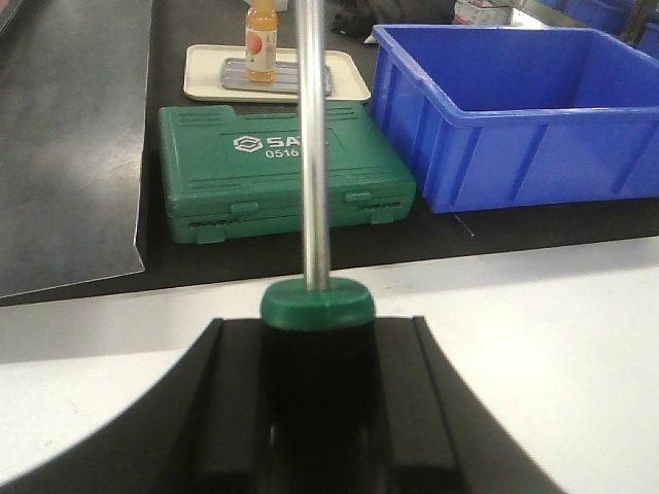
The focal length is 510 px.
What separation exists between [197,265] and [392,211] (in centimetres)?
27.8

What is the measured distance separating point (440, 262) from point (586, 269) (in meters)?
0.220

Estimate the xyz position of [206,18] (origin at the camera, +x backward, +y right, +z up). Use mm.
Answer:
(-1332, -295, 538)

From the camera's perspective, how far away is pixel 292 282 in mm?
111

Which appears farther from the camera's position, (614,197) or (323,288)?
(614,197)

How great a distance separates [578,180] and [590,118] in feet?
0.393

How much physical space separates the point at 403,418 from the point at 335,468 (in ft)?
0.099

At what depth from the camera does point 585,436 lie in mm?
545

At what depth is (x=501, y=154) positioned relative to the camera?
71.0cm

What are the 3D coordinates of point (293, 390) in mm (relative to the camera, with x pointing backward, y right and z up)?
(-101, -5, -33)

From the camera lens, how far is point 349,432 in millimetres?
105

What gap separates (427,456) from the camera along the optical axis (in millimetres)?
70

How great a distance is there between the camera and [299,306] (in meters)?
0.097

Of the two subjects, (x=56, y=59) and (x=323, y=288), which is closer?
(x=323, y=288)

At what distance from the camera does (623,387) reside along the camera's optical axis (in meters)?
0.599

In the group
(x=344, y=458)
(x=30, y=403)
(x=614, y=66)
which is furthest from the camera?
(x=614, y=66)

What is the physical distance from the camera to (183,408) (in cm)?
7.9

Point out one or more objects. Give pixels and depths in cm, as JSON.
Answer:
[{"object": "grey metal tray", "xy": [287, 75], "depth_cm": 107.5}]
